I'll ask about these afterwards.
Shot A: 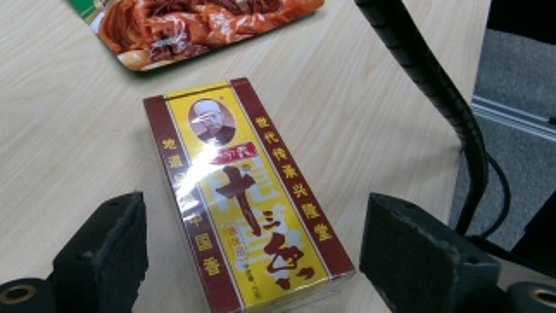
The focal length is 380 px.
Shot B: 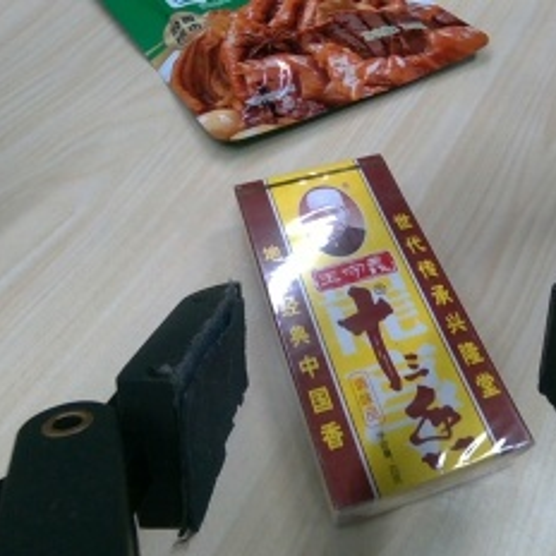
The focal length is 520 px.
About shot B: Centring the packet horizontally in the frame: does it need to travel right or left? left
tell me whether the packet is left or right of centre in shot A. left
